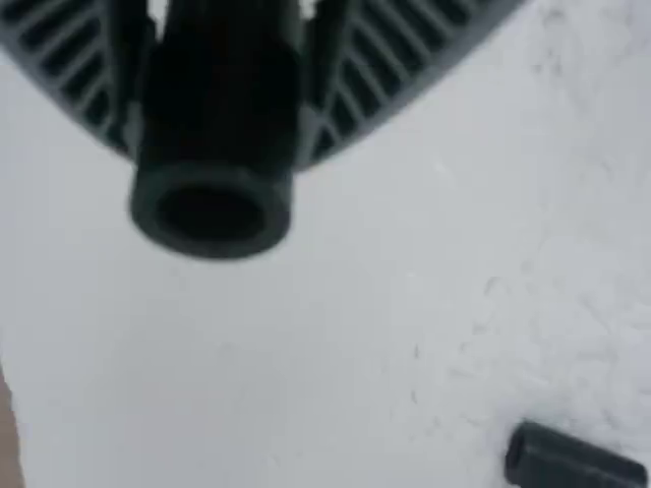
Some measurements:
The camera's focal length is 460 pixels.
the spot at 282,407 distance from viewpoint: 241 mm.
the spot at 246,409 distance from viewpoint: 241 mm.
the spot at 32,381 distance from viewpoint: 243 mm.
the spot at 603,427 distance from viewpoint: 243 mm.
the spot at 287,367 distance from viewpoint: 247 mm.
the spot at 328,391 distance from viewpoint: 244 mm.
